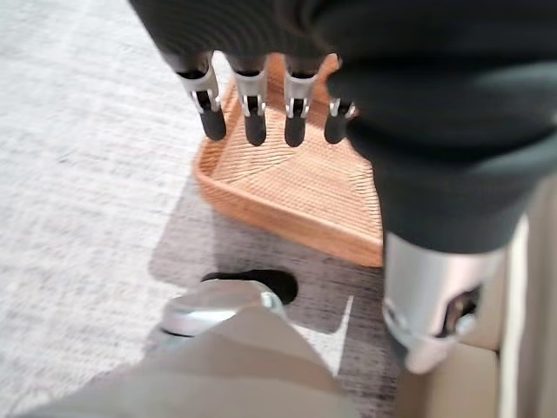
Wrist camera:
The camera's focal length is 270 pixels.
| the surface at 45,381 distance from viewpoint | 470 mm. |
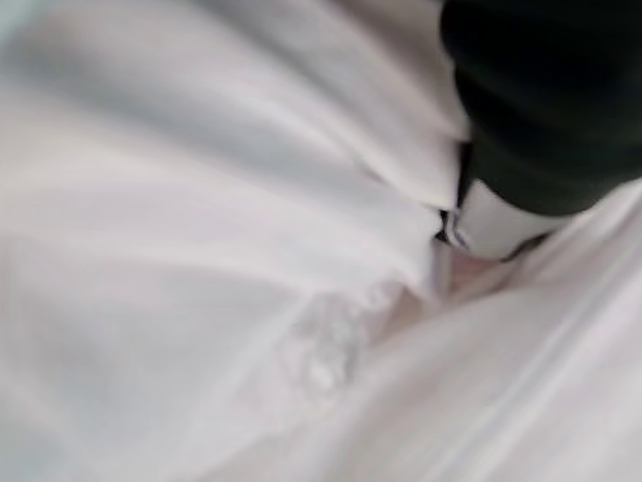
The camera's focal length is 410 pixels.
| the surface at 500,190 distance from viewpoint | 123 mm. |
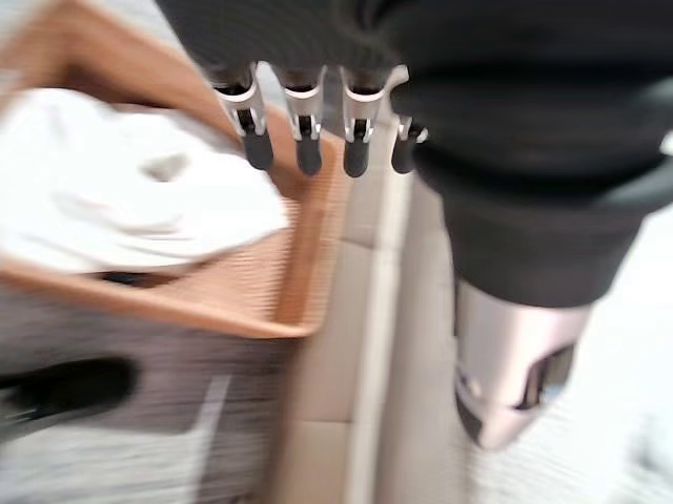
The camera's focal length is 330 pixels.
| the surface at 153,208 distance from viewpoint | 359 mm. |
